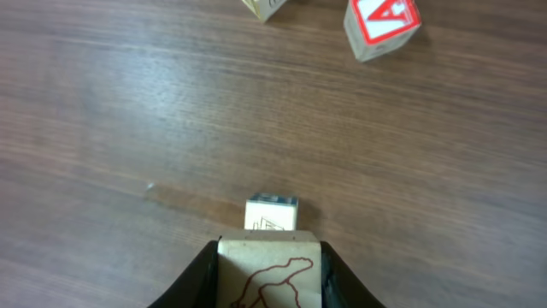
<question>Looking at this photo, what's the depth of point 252,152? Answer in a sentence.</question>
<answer>From the lens, point 252,152 is about 19.3 centimeters away.</answer>
<question>What's the range from the camera to point 68,262? Answer in a sentence.</question>
<answer>The camera is separated from point 68,262 by 21.6 centimeters.</answer>
<question>distance from camera to point 441,275? Answer in a sentence.</question>
<answer>The distance between the camera and point 441,275 comes out to 17.6 centimeters.</answer>
